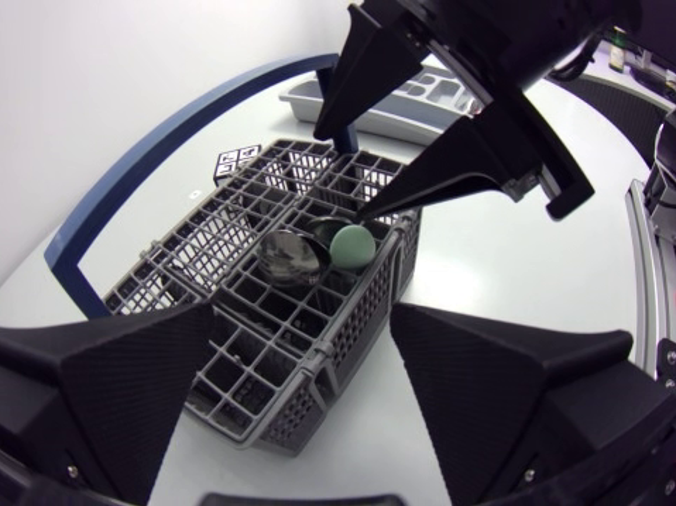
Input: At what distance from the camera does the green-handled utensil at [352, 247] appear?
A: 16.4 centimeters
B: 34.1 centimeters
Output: A
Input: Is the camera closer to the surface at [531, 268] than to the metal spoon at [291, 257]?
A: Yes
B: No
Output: B
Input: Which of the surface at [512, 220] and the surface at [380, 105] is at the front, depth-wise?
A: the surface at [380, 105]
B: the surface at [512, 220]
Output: B
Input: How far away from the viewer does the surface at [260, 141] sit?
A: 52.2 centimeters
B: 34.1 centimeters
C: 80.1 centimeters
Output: A
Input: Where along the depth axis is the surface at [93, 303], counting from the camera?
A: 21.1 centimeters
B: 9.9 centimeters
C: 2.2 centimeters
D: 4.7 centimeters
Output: B
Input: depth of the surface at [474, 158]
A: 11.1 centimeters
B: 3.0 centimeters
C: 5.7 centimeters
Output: A
